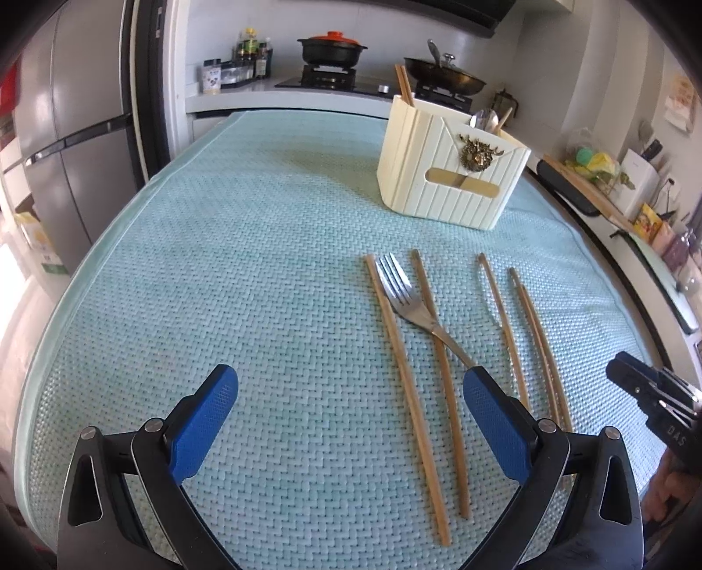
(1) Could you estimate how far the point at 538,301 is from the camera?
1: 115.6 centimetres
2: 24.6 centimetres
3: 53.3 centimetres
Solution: 2
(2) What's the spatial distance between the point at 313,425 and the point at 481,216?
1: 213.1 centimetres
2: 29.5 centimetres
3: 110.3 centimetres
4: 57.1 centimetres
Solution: 2
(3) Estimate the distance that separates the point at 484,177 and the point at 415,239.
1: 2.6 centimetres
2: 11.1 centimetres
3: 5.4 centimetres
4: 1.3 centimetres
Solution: 2
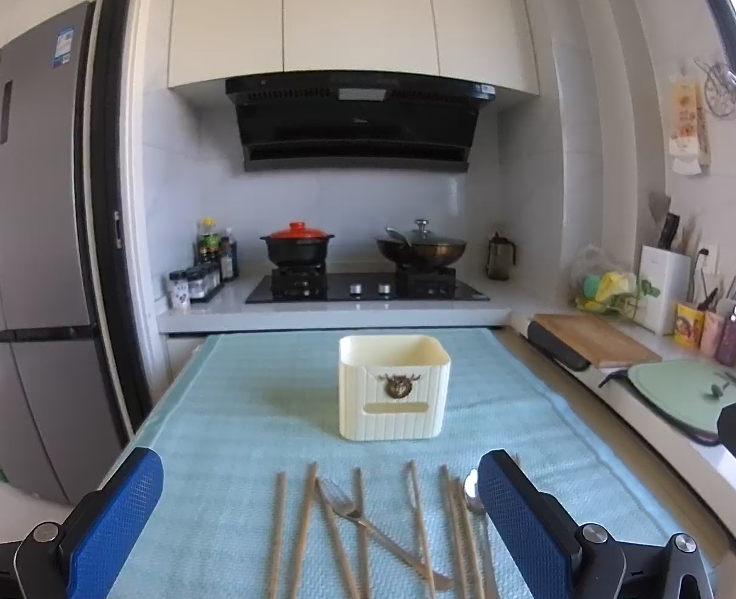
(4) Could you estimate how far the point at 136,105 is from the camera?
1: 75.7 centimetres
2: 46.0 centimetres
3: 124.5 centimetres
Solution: 1
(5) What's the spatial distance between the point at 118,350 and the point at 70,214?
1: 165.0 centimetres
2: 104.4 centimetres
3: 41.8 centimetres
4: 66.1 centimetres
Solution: 3
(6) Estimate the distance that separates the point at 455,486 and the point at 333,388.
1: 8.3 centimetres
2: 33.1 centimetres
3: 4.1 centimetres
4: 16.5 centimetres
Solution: 2
